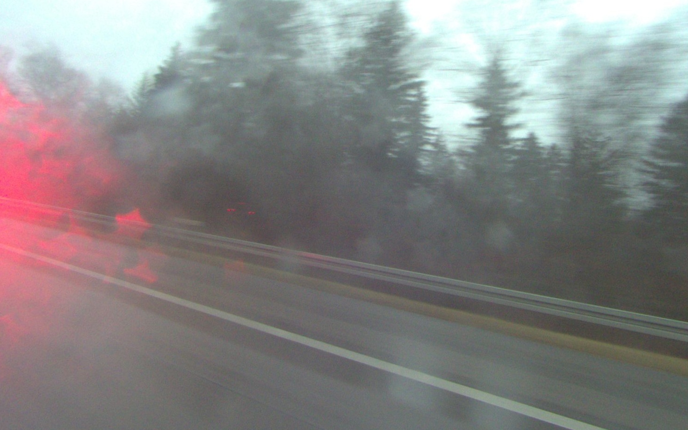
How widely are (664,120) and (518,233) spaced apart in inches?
564

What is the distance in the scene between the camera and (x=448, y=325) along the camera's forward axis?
8.40m

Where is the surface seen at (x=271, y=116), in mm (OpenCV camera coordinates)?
(-2836, -3737, 18447)

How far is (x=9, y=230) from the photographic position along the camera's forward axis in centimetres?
752

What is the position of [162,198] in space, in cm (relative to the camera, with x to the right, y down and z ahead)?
(-1013, -89, 2645)

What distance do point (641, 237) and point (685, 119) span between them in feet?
49.6

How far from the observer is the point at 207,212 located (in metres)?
21.1

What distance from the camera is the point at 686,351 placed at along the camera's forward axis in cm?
1038

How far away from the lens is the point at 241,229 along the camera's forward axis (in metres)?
20.3

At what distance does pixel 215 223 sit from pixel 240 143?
4395 millimetres

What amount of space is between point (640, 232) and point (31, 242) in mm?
14103

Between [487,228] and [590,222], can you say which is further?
[487,228]

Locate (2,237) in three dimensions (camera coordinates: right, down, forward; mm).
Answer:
(-6199, 406, 8762)

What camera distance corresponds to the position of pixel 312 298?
9.52 metres

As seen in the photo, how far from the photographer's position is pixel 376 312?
8.82 meters

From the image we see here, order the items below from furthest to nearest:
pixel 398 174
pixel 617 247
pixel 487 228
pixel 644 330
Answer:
pixel 487 228 → pixel 398 174 → pixel 617 247 → pixel 644 330

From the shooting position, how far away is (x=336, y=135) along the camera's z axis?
21.2 m

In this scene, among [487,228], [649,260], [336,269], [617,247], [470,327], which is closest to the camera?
[470,327]

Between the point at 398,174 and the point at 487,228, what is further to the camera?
the point at 487,228

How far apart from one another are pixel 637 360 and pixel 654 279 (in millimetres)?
8330

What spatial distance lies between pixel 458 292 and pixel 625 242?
8917mm

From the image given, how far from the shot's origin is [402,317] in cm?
874

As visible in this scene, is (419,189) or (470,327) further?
(419,189)
